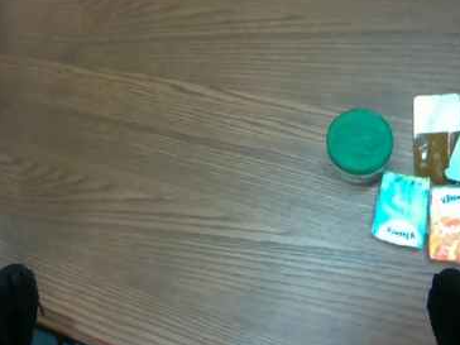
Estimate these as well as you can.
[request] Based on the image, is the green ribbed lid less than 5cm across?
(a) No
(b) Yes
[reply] a
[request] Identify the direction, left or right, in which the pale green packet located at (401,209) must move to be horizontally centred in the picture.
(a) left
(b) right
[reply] a
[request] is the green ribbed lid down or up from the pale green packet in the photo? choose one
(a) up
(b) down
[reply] a
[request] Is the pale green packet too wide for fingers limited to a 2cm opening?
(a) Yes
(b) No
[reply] a
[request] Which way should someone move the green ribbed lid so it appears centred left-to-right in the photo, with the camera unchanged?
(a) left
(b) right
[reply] a
